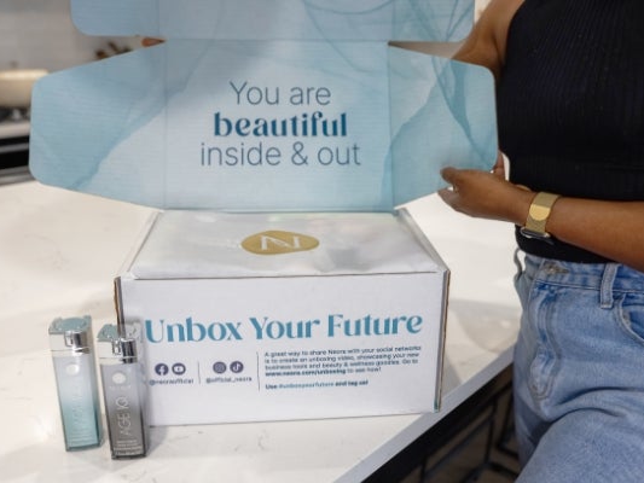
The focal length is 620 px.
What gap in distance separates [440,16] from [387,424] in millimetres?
472

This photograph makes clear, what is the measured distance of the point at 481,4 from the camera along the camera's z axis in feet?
5.74

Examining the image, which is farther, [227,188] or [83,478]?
[227,188]

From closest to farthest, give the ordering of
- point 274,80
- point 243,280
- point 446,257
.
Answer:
1. point 243,280
2. point 274,80
3. point 446,257

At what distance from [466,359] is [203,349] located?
1.26 ft

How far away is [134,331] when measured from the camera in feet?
2.00

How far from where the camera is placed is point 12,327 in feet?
3.05

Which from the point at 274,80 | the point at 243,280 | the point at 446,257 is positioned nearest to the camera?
the point at 243,280

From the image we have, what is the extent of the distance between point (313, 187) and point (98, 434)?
0.36m

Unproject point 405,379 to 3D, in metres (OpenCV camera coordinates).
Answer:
(0.09, 0.16, 0.70)

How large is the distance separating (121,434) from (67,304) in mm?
427

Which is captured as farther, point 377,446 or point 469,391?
point 469,391

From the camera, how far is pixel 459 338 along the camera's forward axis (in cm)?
91

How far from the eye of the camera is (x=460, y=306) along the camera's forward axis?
39.9 inches

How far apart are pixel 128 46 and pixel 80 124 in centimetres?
310

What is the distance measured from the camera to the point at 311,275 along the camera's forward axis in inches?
24.4

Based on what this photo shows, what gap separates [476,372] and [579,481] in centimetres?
19

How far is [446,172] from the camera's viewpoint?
75cm

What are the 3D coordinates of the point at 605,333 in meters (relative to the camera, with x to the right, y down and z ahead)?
(0.34, 0.11, 0.72)

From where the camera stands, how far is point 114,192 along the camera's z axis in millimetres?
726

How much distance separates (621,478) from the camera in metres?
0.68

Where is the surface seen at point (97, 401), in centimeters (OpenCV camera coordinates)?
(-23, 17, 65)

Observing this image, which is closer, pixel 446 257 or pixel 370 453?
pixel 370 453
